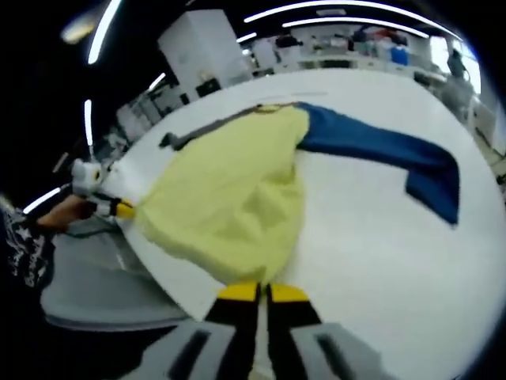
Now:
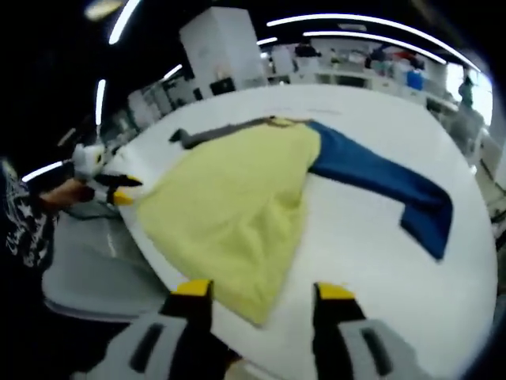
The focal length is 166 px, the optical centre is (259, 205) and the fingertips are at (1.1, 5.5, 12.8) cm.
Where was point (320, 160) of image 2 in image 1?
[309, 137]
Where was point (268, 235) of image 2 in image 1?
[265, 216]
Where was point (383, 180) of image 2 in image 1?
[380, 149]
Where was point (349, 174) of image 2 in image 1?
[342, 147]
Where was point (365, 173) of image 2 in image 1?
[360, 144]
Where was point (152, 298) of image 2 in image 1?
[152, 300]
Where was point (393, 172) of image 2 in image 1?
[389, 139]
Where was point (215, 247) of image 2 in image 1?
[212, 238]
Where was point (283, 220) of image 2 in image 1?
[279, 199]
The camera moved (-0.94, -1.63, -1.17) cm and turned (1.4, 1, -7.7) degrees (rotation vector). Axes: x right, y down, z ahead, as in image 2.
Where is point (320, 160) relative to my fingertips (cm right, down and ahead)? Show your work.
Same point in image 1: (309, 137)
Lens distortion: too large to triangulate
Estimated depth ≈ 26.1 cm
Right of the camera ≈ 10.3 cm
Down from the camera ≈ -7.7 cm
From the fingertips = (right, down, depth) − fingertips = (10.3, -7.7, 26.1) − (1.1, 5.5, 12.8) = (9.2, -13.2, 13.3) cm
Between the fingers? no
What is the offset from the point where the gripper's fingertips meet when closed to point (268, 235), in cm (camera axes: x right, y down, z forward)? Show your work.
Same point in image 1: (265, 216)
Lens distortion: too large to triangulate
Estimated depth ≈ 19.1 cm
Right of the camera = (x − centre x) × depth ÷ focal length = (268 − 259) × 19.1 ÷ 166 = 1.0 cm
Down from the camera = (y − centre y) × depth ÷ focal length = (235 − 205) × 19.1 ÷ 166 = 3.5 cm
From the fingertips = (right, down, depth) − fingertips = (1.0, 3.5, 19.1) − (1.1, 5.5, 12.8) = (-0.1, -2.0, 6.3) cm
Between the fingers? no
